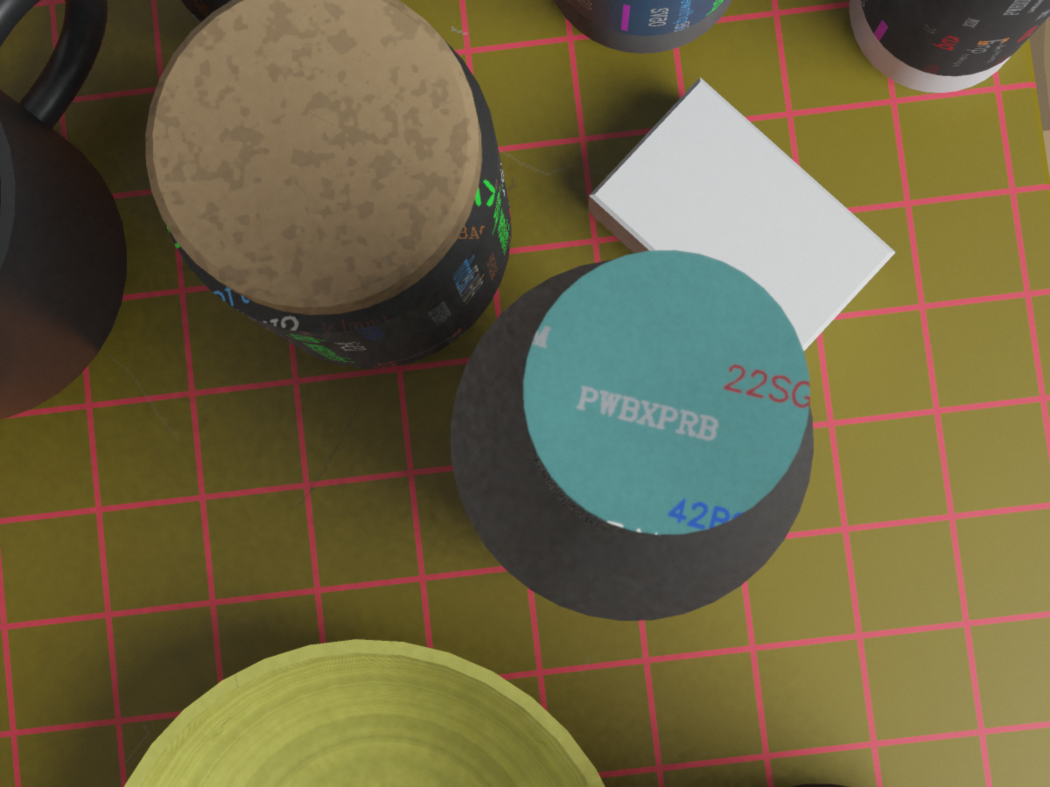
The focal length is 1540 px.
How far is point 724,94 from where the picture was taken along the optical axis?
0.398 m

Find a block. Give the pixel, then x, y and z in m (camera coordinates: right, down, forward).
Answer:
(739, 210), at (0.052, -0.045, 0.373)

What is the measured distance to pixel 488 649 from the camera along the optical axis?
0.388 m

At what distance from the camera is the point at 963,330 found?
0.391m

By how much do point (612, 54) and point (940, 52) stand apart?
0.275ft

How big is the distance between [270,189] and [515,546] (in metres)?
0.097

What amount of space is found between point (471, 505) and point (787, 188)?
0.521ft

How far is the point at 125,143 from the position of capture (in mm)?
402

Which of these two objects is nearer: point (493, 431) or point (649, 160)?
point (493, 431)

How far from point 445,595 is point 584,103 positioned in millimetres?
132

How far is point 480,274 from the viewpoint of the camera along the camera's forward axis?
346 mm

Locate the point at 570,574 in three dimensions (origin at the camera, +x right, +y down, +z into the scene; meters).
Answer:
(0.007, 0.028, 0.236)

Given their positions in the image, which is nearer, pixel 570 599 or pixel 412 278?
pixel 570 599

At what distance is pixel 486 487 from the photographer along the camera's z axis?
239mm

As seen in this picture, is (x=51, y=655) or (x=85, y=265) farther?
(x=51, y=655)

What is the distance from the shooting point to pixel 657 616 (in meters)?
0.250

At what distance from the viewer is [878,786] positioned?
1.255 ft

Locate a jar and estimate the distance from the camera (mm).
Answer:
(332, 176), 297 mm

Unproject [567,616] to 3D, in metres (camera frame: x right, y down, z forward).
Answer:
(0.011, 0.056, 0.388)
